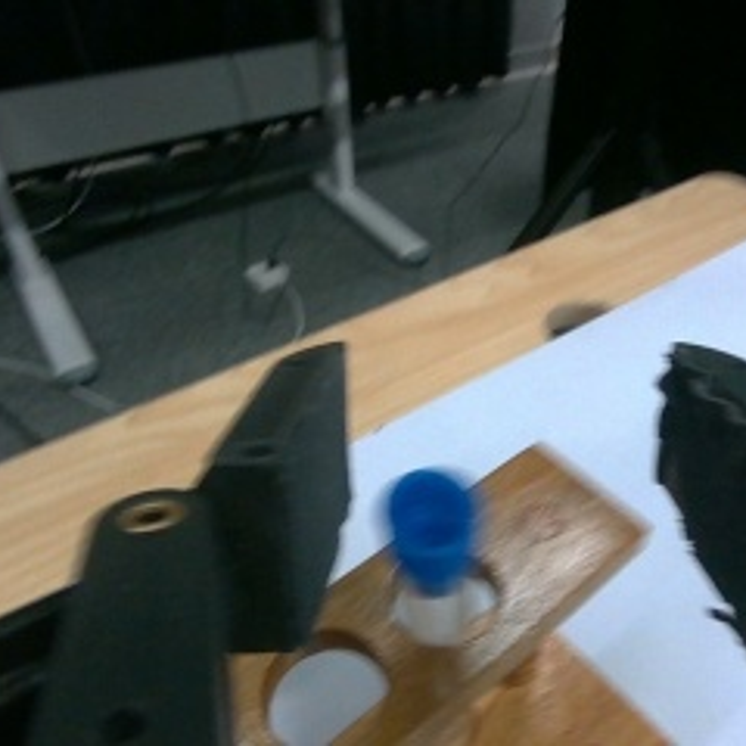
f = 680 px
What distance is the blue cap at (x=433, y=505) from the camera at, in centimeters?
10.9
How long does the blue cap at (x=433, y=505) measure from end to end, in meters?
0.021
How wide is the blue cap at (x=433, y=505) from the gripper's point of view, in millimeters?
13
